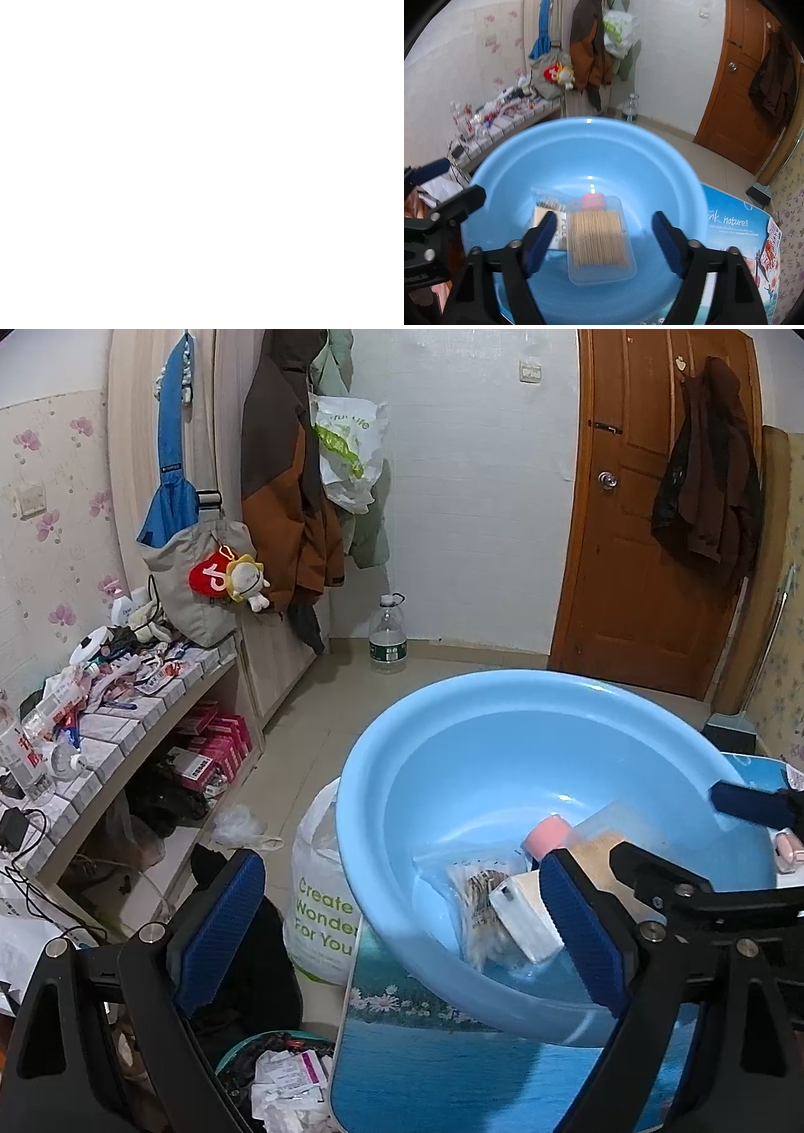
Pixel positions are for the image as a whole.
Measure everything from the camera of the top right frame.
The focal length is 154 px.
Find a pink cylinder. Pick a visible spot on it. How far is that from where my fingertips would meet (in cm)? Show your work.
Where the fingertips would meet: pixel (605, 213), depth ≈ 12.9 cm
Pink cylinder: pixel (593, 201), depth ≈ 19.0 cm
Ahead = object depth - fingertip depth = 19.0 - 12.9 = 6.1 cm
Right of the fingertips ≈ -1.5 cm
Down from the fingertips ≈ 0.1 cm
Total distance = sqrt(ahead^2 + right^2 + down^2) = sqrt(6.1^2 + (-1.5)^2 + 0.1^2) = 6.3 cm
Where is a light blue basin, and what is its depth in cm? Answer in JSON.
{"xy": [654, 160], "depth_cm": 18.9}
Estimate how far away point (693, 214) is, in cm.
12.1
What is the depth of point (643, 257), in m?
0.155
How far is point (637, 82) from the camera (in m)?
1.254
